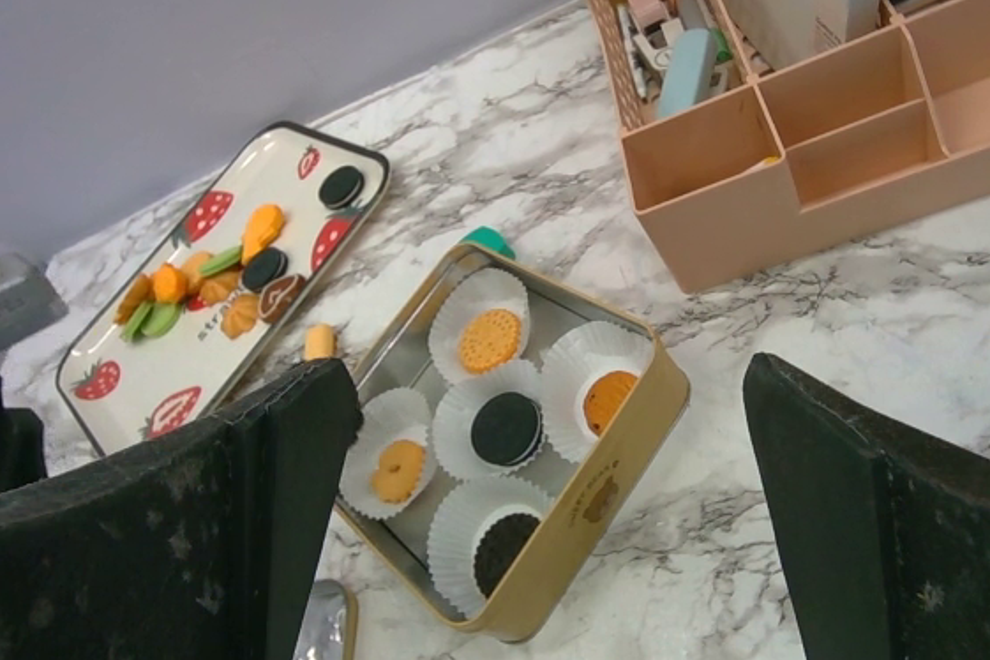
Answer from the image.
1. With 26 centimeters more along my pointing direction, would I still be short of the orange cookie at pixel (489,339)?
No.
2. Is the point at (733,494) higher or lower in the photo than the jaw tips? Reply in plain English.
In the photo, the point at (733,494) appears lower than the jaw tips.
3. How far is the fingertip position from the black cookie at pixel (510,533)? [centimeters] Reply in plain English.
The gap between the jaw tips and the black cookie at pixel (510,533) is about 27.2 centimeters.
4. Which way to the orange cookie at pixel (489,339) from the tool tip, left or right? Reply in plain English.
Measured against the claw, the orange cookie at pixel (489,339) lies left.
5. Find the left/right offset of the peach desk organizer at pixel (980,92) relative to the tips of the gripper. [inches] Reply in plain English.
Seen from the wrist camera, the peach desk organizer at pixel (980,92) is offset from the fingertips by 9.6 inches right.
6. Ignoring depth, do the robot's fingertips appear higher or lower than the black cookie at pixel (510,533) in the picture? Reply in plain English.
In the picture, the robot's fingertips appear higher than the black cookie at pixel (510,533).
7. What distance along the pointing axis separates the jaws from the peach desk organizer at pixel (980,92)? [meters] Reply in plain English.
The forward distance from the fingertips along the tool axis to the peach desk organizer at pixel (980,92) is 0.257 meters.
